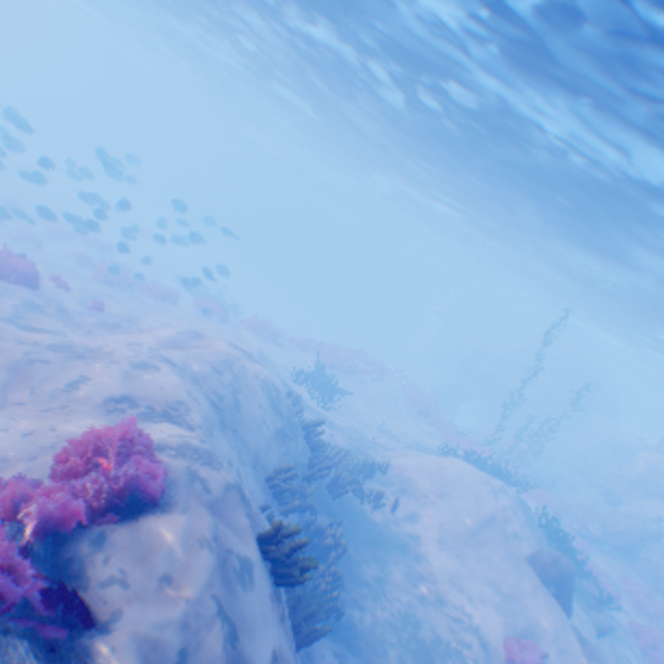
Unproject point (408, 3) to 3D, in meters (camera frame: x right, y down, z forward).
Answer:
(1.94, -8.14, 18.66)

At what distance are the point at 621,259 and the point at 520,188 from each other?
5579 mm

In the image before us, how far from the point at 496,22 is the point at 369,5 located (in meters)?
5.08

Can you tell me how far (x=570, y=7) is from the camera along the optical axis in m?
14.1

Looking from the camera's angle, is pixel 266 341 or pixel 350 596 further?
pixel 266 341

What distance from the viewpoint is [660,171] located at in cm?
1881

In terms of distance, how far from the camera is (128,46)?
66.9 m

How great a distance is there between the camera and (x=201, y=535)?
7.03 metres

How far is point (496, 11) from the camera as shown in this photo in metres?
16.1

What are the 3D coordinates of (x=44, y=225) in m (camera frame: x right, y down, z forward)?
(-15.69, -5.53, 38.77)

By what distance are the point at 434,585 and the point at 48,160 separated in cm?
1861

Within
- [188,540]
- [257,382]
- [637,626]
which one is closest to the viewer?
[188,540]

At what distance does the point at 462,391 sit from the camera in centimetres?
5335

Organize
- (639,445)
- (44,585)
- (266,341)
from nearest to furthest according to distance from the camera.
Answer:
(44,585) → (266,341) → (639,445)

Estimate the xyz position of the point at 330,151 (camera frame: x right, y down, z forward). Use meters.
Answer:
(-0.07, -12.82, 52.87)

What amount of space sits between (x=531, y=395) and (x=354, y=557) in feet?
127

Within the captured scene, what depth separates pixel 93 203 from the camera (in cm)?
2690

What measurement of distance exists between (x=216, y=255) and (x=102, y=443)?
69630 mm

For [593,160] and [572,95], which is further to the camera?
[593,160]

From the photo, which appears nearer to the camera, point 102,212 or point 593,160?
point 593,160

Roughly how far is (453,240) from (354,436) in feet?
124

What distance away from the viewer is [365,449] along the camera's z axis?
73.8 feet

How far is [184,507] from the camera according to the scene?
728 cm
